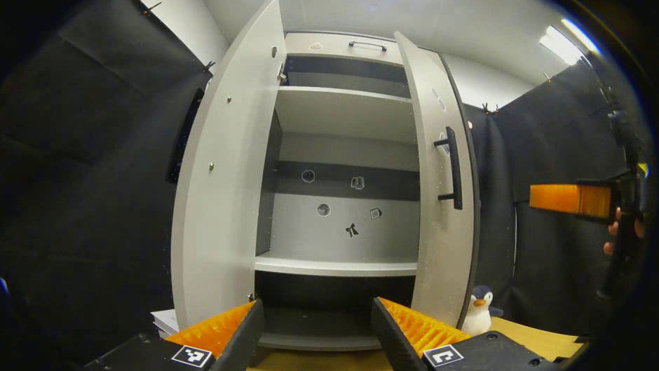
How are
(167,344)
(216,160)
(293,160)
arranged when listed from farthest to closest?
(293,160)
(216,160)
(167,344)

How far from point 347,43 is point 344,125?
300 millimetres

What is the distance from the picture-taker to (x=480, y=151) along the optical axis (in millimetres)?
1036

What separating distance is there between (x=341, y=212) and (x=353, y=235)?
0.088 meters

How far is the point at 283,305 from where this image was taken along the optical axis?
58.9 centimetres

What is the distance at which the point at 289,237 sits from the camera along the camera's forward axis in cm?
65.1

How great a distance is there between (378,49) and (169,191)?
96.7 cm

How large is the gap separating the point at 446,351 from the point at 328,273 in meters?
0.358

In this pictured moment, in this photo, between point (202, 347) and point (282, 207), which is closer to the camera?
point (202, 347)

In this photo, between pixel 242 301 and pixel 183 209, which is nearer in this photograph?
pixel 183 209

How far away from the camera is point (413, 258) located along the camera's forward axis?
26.22 inches

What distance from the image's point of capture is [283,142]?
0.701m

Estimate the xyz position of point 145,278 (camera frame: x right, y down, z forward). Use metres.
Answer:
(-0.670, 0.366, 0.541)

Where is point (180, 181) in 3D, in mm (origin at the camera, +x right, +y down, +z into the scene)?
(-124, -7, 158)

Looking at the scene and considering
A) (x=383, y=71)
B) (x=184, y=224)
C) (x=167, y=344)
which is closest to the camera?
(x=167, y=344)

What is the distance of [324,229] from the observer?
66.5 cm

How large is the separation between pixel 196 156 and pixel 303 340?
0.480 metres

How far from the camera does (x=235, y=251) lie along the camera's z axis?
0.277 metres

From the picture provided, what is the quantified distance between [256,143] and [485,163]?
3.903ft

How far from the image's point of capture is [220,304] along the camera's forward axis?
0.206m

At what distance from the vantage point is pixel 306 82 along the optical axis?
0.641 metres

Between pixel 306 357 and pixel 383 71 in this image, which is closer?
pixel 306 357

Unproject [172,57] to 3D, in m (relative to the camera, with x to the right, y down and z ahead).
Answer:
(-0.695, -0.696, 0.670)
